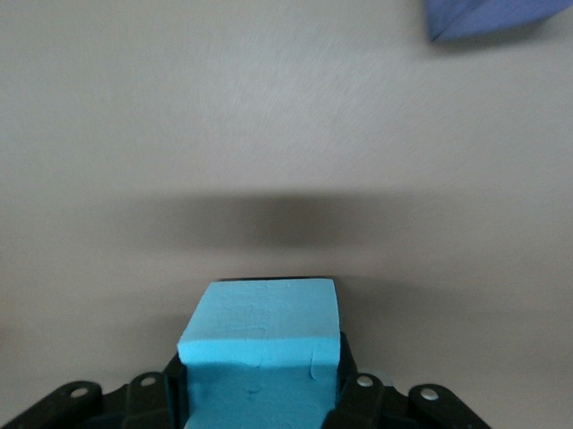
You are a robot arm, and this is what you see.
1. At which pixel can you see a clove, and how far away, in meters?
Not in view.
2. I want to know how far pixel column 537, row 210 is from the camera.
Approx. 0.176 metres.
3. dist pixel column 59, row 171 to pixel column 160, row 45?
Approx. 0.082 metres.
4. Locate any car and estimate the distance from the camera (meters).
Not in view.
